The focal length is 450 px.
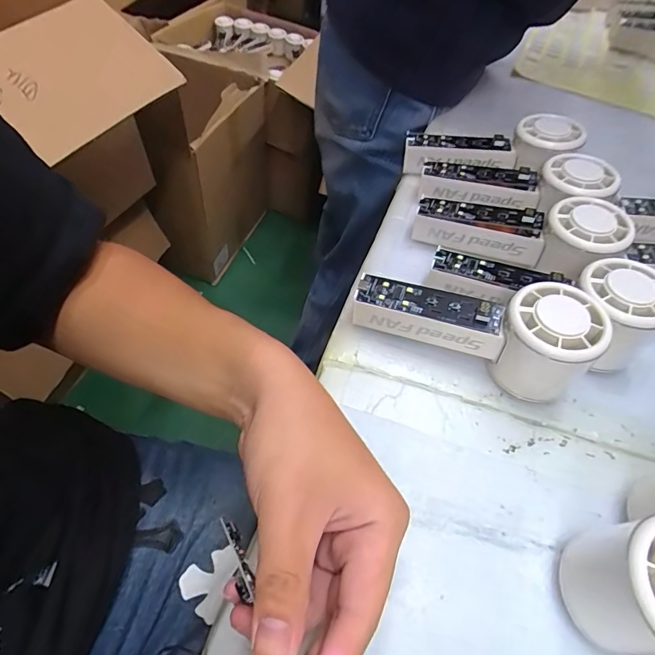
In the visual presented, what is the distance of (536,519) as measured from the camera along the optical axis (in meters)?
0.255

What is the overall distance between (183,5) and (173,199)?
0.758 m

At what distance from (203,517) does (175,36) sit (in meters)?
1.327

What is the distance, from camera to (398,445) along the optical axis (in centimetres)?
27.2

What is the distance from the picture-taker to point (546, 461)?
10.90 inches

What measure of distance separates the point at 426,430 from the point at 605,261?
6.60 inches

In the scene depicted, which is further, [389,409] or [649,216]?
[649,216]

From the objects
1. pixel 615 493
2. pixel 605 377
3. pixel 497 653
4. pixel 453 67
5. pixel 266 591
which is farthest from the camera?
pixel 453 67

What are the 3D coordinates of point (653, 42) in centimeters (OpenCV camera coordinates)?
(48.5, -42.4, 67.0)

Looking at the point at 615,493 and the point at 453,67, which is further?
the point at 453,67

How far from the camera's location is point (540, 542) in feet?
0.817

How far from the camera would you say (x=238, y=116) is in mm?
1142

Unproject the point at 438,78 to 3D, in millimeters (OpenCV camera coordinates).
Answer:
(151, -340, 615)

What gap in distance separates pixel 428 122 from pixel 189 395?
1.343 feet

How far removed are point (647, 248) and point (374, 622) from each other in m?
0.345

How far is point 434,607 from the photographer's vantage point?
224 mm

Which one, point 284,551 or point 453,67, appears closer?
point 284,551

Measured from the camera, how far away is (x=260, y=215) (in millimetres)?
1435

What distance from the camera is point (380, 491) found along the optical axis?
198 mm

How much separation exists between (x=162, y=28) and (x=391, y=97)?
108.7cm

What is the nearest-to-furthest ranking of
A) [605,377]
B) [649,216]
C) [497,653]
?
1. [497,653]
2. [605,377]
3. [649,216]

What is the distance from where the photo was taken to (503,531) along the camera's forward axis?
0.251 m

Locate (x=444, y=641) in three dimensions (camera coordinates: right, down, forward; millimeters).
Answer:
(56, 151, 217)
